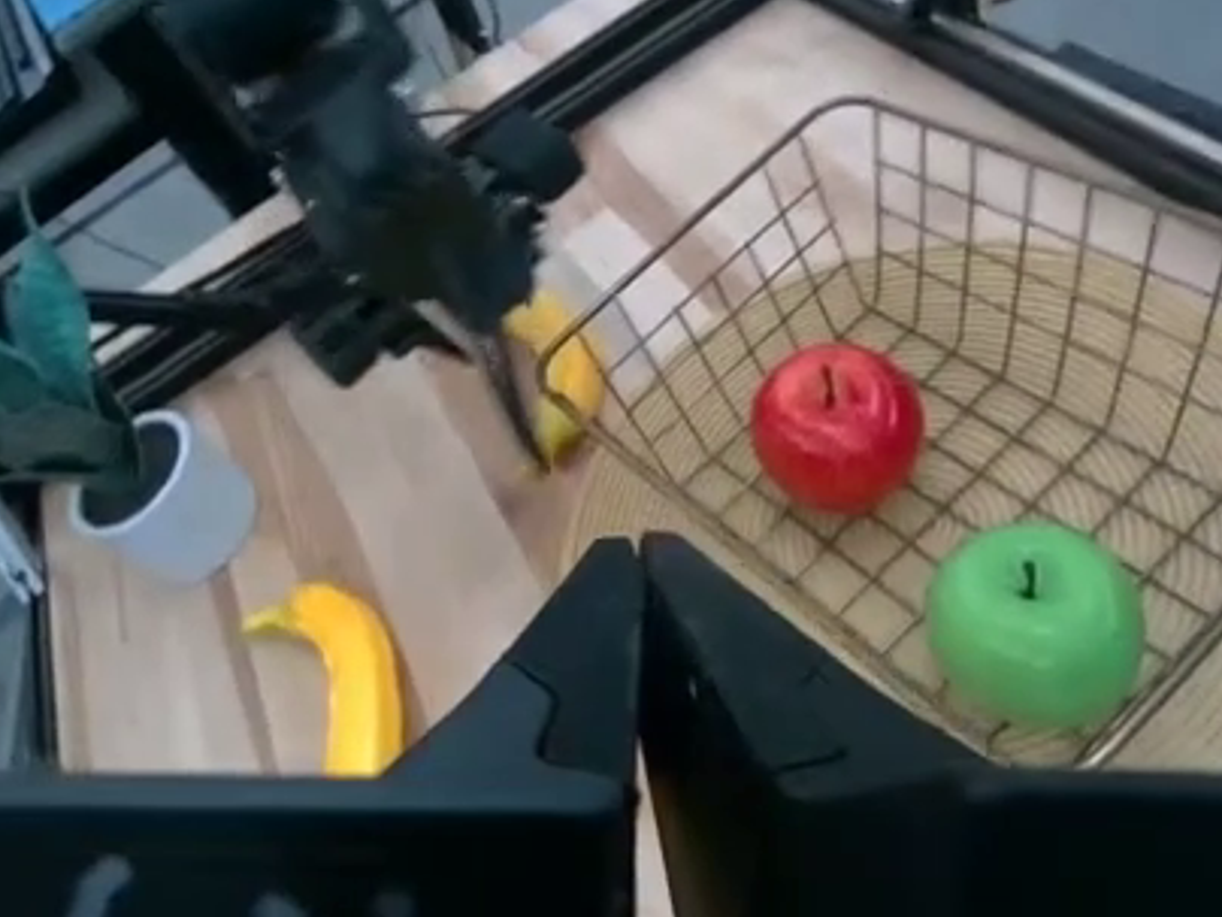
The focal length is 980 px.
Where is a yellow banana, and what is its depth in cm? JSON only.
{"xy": [328, 615], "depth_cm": 57.2}
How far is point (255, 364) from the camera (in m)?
0.798
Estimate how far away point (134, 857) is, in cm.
3.6
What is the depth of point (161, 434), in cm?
67.2
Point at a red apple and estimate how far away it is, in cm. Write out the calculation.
Position in the image: (839, 407)
Opposite edges: (780, 367), (897, 485)
Size in the image = √((897 - 780)² + (485 - 367)²) = 166 px
Real size ≈ 7.9 cm
Depth = focal length × real size / size in the image = 980 × 7.9 / 166 = 46.6 cm
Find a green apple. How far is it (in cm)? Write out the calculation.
Position in the image: (1032, 591)
Opposite edges: (930, 624), (1141, 624)
Size in the image = 1141 - 930 = 211 px
Real size ≈ 7.7 cm
Depth = focal length × real size / size in the image = 980 × 7.7 / 211 = 35.8 cm
